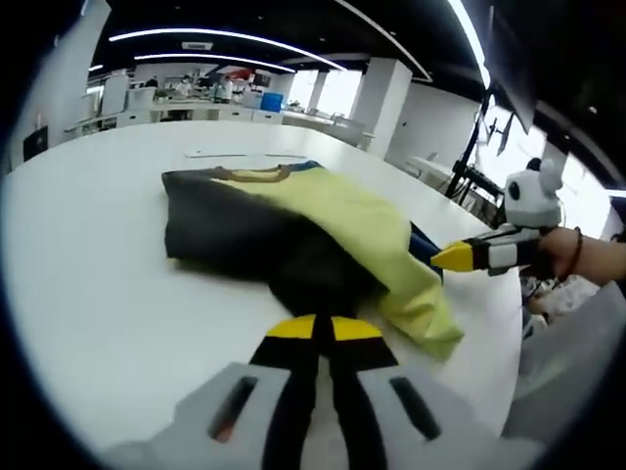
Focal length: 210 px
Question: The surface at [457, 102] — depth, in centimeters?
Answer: 341.9 cm.

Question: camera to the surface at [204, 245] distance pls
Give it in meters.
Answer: 0.136 m.

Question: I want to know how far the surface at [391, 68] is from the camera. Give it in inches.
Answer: 126.4 in.

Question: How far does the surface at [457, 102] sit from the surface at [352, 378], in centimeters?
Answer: 561.3 cm.

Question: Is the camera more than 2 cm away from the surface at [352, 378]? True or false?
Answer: True.

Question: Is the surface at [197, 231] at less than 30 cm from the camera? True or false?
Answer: True.

